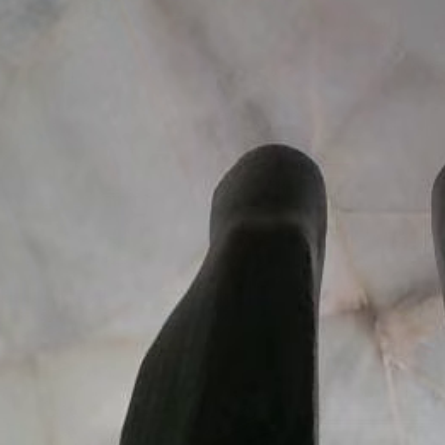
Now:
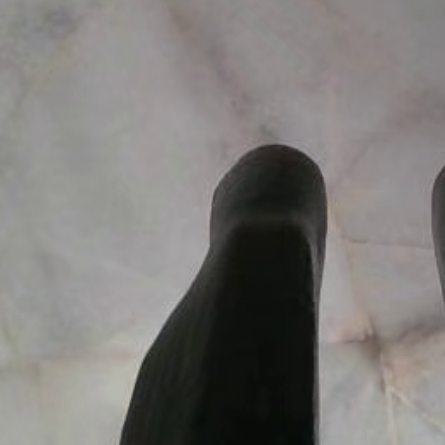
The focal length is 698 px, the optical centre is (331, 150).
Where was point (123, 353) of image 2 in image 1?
[120, 340]
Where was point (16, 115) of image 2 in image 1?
[2, 106]
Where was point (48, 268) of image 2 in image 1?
[40, 258]
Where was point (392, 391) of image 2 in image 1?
[390, 359]
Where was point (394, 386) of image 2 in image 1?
[392, 354]
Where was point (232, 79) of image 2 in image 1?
[216, 57]
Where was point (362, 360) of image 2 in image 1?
[358, 330]
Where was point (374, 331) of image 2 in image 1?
[368, 300]
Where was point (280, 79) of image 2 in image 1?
[263, 54]
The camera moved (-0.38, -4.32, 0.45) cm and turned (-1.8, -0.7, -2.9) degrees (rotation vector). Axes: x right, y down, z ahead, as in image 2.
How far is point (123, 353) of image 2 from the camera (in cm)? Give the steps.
Same point in image 1: (120, 340)
Lens distortion: small
Corrected for the turn = (120, 340) rotated by (1.8, 0.7, 2.9) degrees = (122, 305)
Shift in y = 305 - 353 = -48 px
Pixels from centre = 305 - 150 = 155 px
Depth = (focal length * move down - pixels from centre * move ahead) / shift = (698 * (-4.32) - 155 * 0.45) / (-48) = (-3015.36 - 69.75) / (-48) = -3085.11 / (-48) = 64.3 cm
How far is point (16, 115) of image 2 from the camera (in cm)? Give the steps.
Same point in image 1: (2, 106)
Lens distortion: small
Corrected for the turn = (2, 106) rotated by (1.8, 0.7, 2.9) degrees = (15, 68)
Shift in y = 68 - 115 = -47 px
Pixels from centre = 68 - 150 = -82 px
Depth = (focal length * move down - pixels from centre * move ahead) / shift = (698 * (-4.32) - (-82) * 0.45) / (-47) = (-3015.36 - (-36.9)) / (-47) = -2978.46 / (-47) = 63.4 cm
